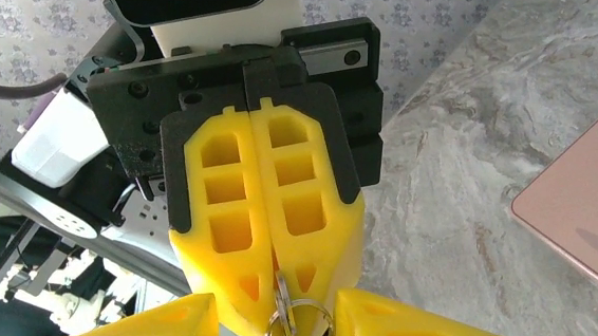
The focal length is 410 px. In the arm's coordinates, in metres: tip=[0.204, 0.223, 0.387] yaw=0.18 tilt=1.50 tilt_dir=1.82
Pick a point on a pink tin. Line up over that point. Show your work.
Pink tin: pixel (571, 217)
Going straight down, the gripper lands at: (275, 309)
Offset right in the image ~ 0.074 m
Offset up in the image ~ 0.202 m
Image right, in the arm's axes = (cos(yaw), sin(yaw)) = (cos(0.18), sin(0.18)) = (0.984, 0.179)
Image up, in the arm's axes = (-sin(yaw), cos(yaw)) = (-0.179, 0.984)
Move = offset right * image right + offset up * image up = 0.074 * (0.984, 0.179) + 0.202 * (-0.179, 0.984) = (0.037, 0.212) m
New position = tip + move = (0.204, 0.223) + (0.037, 0.212) = (0.241, 0.435) m
Length of the move = sqrt(0.037**2 + 0.212**2) = 0.215 m
Lined up already (within 0.02 m)? 0.215 >= 0.02, so no
